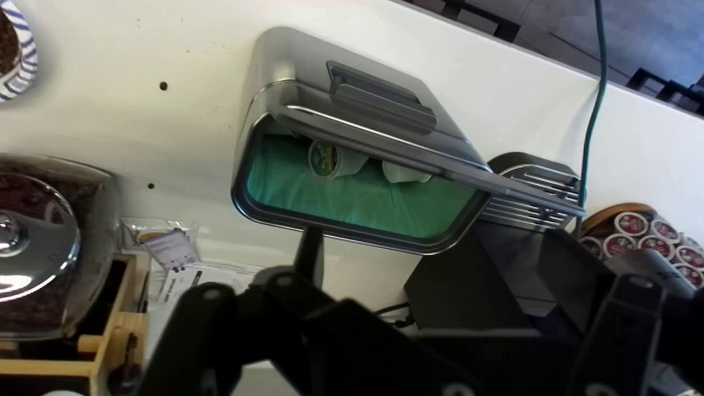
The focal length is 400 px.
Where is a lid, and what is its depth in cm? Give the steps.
Location: (40, 237)
Edge pixels: (39, 181), (39, 288)
Apparent size = 288 - 181 = 107 px
Actual size ~ 11.1 cm
Depth = focal length * actual size / apparent size = 400 * 11.1 / 107 = 41.5 cm
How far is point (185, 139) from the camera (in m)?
0.535
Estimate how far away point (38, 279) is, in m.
0.410
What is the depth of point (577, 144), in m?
0.651
